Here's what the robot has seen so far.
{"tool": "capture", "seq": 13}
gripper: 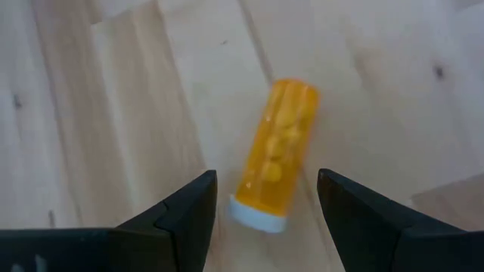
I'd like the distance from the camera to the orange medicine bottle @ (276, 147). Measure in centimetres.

11.0 cm

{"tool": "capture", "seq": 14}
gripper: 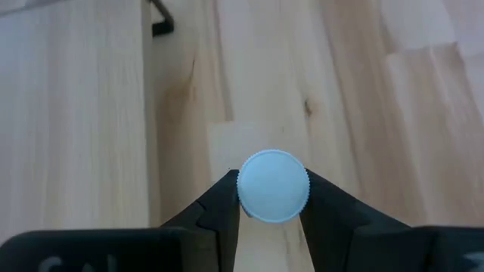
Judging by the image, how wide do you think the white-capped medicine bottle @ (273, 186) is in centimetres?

2.6 cm

